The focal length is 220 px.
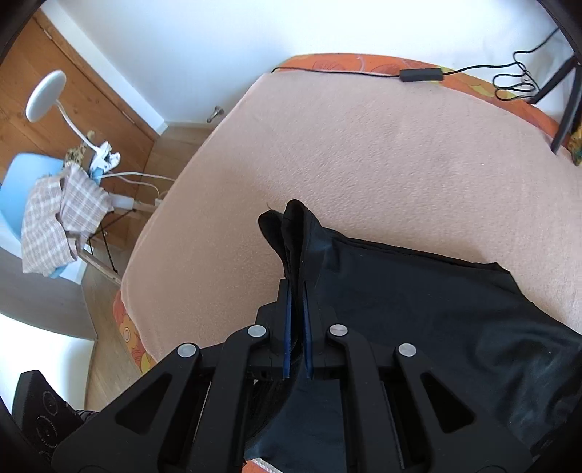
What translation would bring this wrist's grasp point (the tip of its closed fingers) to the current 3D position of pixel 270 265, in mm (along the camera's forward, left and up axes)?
(75, 21, 8)

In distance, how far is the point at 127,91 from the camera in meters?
0.912

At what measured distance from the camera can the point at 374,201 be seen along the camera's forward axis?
0.631 ft

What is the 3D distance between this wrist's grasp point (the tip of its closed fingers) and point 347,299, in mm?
47

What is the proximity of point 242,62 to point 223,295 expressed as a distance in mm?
621

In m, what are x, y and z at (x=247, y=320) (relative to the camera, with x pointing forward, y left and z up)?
(0.190, 0.040, -0.078)

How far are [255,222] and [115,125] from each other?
1.459 metres

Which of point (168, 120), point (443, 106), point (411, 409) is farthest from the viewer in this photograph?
point (168, 120)

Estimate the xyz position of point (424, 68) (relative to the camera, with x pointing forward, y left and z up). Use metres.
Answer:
(0.237, -0.208, 0.260)

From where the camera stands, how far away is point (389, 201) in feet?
0.614

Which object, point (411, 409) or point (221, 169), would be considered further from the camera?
point (221, 169)

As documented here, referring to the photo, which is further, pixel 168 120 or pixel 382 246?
pixel 168 120

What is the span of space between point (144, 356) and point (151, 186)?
119.2 centimetres

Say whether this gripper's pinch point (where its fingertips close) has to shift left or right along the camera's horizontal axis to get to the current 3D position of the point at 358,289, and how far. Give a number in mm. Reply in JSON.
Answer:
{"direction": "right", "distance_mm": 47}

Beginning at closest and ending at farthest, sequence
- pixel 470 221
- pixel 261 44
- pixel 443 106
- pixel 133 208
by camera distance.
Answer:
pixel 470 221
pixel 443 106
pixel 261 44
pixel 133 208

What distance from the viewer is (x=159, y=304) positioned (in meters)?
0.232

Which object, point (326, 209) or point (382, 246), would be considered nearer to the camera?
point (382, 246)

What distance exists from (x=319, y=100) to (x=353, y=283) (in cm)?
25.3

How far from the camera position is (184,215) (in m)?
0.273

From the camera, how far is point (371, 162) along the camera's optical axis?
8.23 inches

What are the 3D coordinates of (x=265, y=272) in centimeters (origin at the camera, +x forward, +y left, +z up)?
(20.3, 2.4, -3.5)

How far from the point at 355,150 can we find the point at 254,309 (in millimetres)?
187

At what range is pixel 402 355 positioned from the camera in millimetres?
62

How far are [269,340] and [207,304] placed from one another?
0.522 feet

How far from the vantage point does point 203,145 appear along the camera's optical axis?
0.326m

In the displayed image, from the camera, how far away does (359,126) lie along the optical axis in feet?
0.766

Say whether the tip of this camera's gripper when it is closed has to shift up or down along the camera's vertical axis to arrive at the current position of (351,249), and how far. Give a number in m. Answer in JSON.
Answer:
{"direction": "up", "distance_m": 0.025}
